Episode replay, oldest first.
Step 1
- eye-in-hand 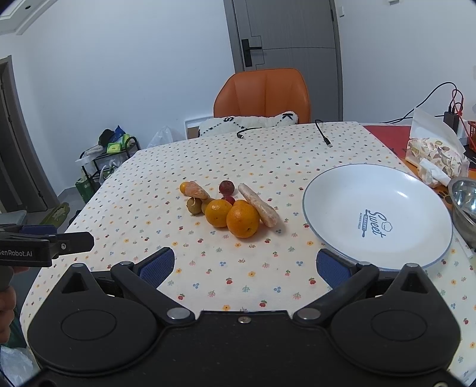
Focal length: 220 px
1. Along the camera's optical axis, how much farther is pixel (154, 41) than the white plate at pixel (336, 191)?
Roughly 1.07 metres
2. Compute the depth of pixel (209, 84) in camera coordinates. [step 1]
Roughly 1.62 metres
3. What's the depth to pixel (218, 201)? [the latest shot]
Roughly 0.29 metres
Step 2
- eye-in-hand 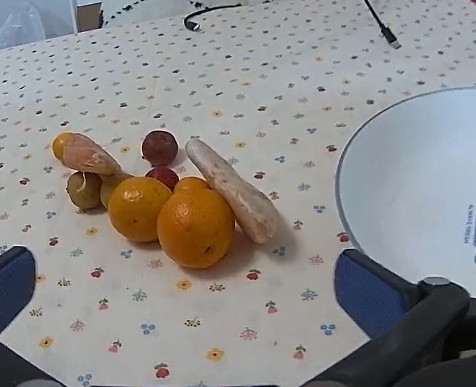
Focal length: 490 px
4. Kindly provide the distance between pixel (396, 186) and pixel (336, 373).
Roughly 0.23 metres
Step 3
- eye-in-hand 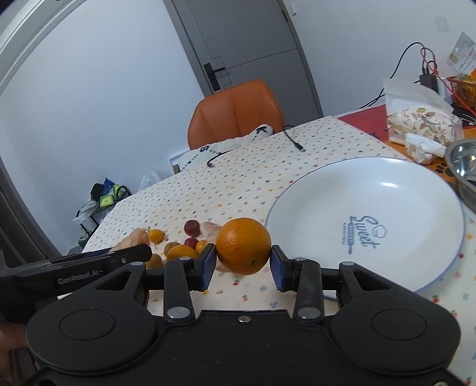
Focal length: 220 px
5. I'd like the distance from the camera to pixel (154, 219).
Roughly 0.43 metres
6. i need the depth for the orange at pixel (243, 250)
Roughly 0.12 metres
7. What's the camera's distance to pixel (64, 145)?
Roughly 1.58 metres
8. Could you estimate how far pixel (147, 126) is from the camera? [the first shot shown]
Roughly 1.79 metres
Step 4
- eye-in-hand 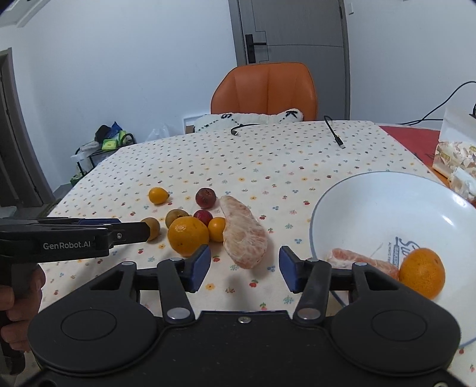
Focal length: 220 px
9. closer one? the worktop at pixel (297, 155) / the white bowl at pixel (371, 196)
The white bowl
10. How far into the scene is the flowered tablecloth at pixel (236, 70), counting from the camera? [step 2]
Roughly 0.45 metres
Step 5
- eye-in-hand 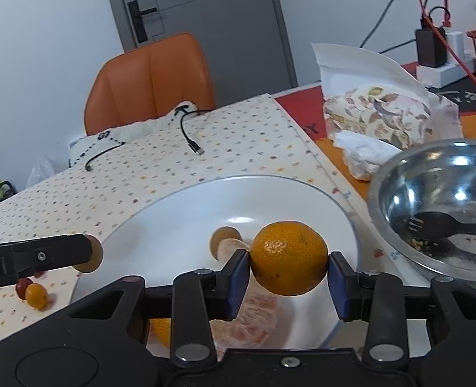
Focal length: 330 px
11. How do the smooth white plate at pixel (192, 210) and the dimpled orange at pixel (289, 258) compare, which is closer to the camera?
The dimpled orange
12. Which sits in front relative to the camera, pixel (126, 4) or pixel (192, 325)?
Pixel (192, 325)
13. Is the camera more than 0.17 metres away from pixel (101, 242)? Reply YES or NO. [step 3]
YES
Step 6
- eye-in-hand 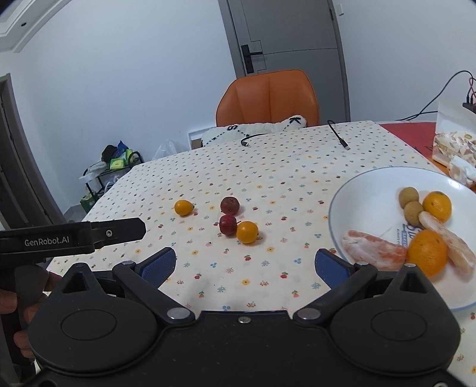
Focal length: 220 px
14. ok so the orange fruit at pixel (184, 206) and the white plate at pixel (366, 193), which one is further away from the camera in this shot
The orange fruit
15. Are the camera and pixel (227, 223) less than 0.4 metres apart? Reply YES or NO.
YES
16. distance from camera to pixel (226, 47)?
Roughly 1.40 metres
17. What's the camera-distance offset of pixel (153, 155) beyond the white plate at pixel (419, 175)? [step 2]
Roughly 0.05 metres
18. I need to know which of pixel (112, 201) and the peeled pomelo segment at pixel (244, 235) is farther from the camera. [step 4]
Pixel (112, 201)
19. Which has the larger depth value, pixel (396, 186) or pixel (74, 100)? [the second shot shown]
Pixel (74, 100)
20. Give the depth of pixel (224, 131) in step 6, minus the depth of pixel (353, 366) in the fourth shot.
0.89 metres
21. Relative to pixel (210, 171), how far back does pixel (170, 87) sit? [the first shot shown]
Roughly 1.17 metres
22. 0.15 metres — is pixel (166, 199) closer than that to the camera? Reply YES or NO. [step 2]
NO
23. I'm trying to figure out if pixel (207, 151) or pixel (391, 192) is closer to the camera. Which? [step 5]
Pixel (391, 192)
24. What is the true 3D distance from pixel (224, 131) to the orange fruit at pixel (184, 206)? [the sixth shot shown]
Roughly 0.68 metres
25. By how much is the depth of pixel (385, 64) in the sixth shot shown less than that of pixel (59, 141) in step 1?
0.87 metres
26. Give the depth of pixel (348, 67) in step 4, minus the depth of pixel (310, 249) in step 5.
1.27 metres
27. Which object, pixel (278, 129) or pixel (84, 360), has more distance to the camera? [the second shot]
Pixel (278, 129)
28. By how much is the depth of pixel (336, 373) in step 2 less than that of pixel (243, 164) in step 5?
0.33 metres
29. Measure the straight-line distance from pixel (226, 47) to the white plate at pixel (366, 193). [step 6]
Roughly 1.65 metres
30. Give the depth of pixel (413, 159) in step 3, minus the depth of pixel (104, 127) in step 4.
-1.33 metres
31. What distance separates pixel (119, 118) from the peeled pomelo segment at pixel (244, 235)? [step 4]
Roughly 1.99 metres
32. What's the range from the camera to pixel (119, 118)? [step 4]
Roughly 1.67 metres
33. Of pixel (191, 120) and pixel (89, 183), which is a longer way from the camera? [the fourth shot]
Pixel (191, 120)
